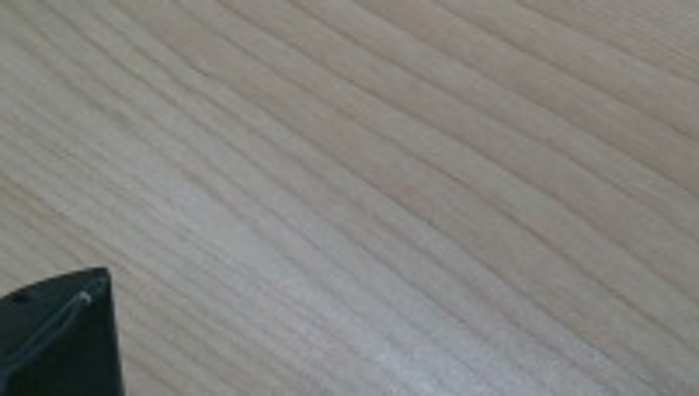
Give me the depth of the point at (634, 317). From the lens, the point at (634, 317) is about 12.0 cm away.
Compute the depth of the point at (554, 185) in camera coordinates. The point at (554, 185) sits 13.6 cm from the camera.
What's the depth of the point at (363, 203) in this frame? Relative to the camera, the point at (363, 203) sits at a depth of 13.7 cm.
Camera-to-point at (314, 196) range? The distance between the camera and the point at (314, 196) comes out to 13.9 cm.
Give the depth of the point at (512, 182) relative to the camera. The point at (512, 182) has a depth from the camera of 13.7 cm.
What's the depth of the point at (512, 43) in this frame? The image puts the point at (512, 43) at a depth of 15.7 cm.
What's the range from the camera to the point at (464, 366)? The z-distance from the camera to the point at (464, 366) is 11.8 cm.
